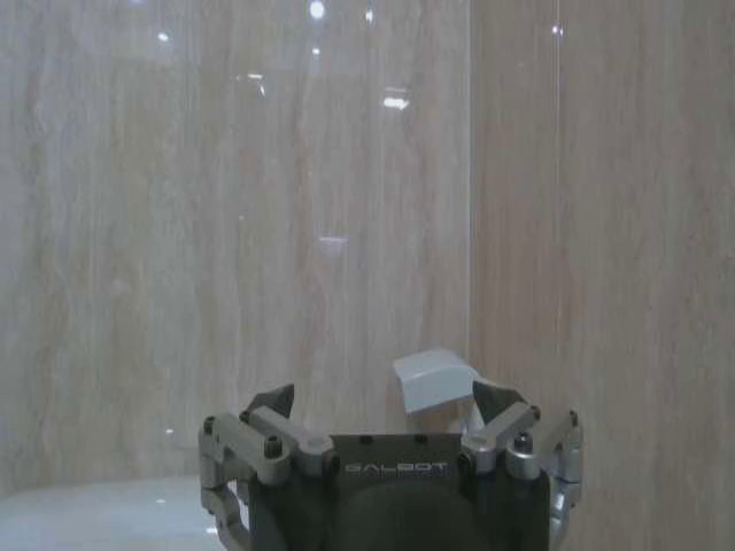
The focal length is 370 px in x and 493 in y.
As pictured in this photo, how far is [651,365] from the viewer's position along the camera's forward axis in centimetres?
28.4

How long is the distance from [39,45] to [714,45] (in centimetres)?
81.9

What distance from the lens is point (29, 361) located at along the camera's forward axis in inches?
21.06

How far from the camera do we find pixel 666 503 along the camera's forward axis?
27.1 centimetres

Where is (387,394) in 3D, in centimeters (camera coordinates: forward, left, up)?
(58.3, -2.2, -13.5)

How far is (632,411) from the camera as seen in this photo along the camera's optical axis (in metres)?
0.301

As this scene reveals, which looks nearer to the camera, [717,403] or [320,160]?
[717,403]

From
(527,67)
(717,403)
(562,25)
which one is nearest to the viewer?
(717,403)

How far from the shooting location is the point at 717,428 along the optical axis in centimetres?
23.8

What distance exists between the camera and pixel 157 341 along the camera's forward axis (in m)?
0.555

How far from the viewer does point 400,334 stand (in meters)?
0.592

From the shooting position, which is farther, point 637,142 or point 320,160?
point 320,160

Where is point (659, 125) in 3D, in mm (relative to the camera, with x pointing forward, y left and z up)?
(282, -217, 87)

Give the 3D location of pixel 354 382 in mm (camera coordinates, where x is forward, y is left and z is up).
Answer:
(580, 30, -121)

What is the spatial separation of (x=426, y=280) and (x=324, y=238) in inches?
6.74

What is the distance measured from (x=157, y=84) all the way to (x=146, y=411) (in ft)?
1.243

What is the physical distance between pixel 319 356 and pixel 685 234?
1.484ft

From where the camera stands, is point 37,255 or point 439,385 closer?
point 439,385

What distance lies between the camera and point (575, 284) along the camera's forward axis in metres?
0.371

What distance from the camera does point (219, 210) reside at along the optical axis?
0.577m

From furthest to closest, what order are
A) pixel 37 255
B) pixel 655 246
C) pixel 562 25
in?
pixel 37 255 → pixel 562 25 → pixel 655 246

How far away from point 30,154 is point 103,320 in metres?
0.219

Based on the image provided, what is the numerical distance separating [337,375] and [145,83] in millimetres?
457
